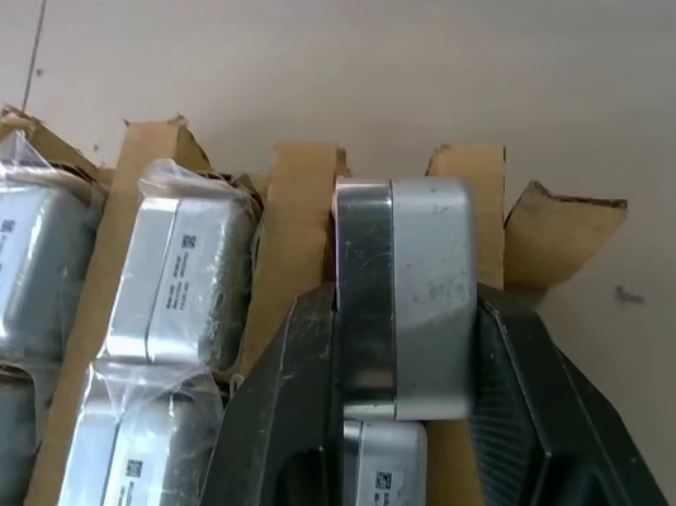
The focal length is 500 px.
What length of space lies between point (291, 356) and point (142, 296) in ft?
0.195

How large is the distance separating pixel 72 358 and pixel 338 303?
75 millimetres

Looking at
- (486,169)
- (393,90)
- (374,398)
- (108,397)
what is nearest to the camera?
(374,398)

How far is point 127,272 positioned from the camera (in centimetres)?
11.9

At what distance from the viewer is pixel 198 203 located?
120mm

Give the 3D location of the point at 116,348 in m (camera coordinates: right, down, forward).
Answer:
(-0.049, 0.021, 0.112)

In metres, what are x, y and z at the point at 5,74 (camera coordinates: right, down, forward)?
(-0.131, -0.071, 0.201)

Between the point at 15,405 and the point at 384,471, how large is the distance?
85 mm

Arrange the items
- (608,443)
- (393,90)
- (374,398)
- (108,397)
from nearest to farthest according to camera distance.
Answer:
(608,443), (374,398), (108,397), (393,90)

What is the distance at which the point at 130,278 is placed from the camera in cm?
11.8

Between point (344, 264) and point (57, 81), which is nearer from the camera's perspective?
point (344, 264)

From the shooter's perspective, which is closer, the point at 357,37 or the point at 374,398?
the point at 374,398

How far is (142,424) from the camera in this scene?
104mm

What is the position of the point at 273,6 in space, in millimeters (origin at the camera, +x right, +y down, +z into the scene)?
(-26, -99, 203)

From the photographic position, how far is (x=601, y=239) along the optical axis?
0.413 feet

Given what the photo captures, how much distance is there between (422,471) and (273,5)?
0.182 m

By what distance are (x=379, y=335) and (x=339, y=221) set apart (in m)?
0.020

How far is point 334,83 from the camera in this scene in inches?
7.38

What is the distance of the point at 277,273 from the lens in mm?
124

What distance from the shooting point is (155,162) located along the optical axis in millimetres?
131

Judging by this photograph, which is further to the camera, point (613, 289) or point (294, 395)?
point (613, 289)

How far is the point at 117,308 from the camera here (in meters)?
0.116

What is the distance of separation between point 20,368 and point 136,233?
0.040 m
